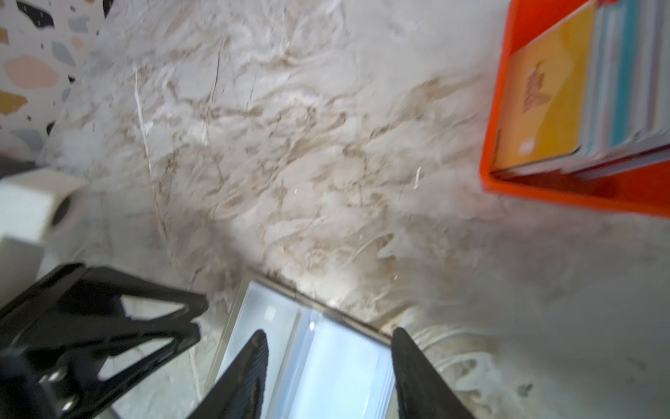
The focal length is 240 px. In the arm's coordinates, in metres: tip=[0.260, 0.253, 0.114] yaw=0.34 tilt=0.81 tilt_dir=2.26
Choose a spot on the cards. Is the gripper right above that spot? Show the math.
Cards: pixel (543, 108)
Spot straight below the gripper: (371, 312)
Error right in the picture ≈ 0.118 m
Error up in the picture ≈ 0.115 m
Picture right, in the arm's axes = (cos(yaw), sin(yaw)) = (cos(0.34), sin(0.34)) = (0.943, 0.333)
Picture up, in the arm's axes = (-sin(yaw), cos(yaw)) = (-0.333, 0.943)
Move = error right · picture right + error up · picture up = 0.118 · (0.943, 0.333) + 0.115 · (-0.333, 0.943) = (0.073, 0.148) m
Goal = tip + move = (0.260, 0.253) + (0.073, 0.148) = (0.333, 0.401) m
Distance to move = √(0.073² + 0.148²) = 0.165 m
Lined up (within 0.02 m)? 0.165 ≥ 0.02, so no
